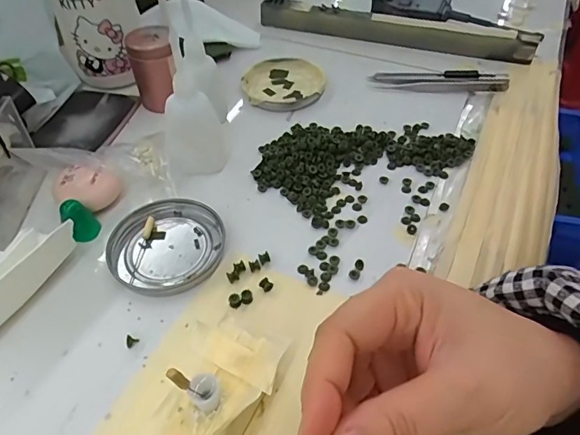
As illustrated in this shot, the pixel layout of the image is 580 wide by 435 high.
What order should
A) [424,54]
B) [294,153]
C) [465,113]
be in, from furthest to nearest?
[424,54] → [465,113] → [294,153]

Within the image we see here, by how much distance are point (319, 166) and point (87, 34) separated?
0.804 ft

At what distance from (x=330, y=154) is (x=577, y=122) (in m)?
0.884

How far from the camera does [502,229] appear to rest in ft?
1.075

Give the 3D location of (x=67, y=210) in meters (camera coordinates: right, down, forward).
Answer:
(-0.154, -0.005, 0.320)

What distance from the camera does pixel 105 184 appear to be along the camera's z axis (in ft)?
1.117

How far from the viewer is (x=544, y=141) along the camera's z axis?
0.392m

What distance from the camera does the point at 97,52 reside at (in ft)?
1.401

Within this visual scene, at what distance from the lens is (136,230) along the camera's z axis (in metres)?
0.334

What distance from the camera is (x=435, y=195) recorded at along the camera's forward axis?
0.356 meters

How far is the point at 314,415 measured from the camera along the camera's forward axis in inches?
6.19

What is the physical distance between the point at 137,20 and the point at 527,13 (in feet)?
1.444

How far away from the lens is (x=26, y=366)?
0.893 feet

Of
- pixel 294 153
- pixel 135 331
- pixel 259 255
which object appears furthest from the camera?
pixel 294 153

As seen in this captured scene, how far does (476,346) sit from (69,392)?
21.9 centimetres

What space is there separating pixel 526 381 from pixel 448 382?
0.031m

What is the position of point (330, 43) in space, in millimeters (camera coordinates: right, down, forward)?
(46, -195, 519)

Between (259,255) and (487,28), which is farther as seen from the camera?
(487,28)

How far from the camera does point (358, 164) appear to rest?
1.244ft

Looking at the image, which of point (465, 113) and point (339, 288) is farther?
point (465, 113)

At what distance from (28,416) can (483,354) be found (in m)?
0.238

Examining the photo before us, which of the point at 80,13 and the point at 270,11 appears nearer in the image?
the point at 80,13

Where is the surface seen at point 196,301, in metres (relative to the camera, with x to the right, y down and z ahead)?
(-0.060, 0.054, 0.296)
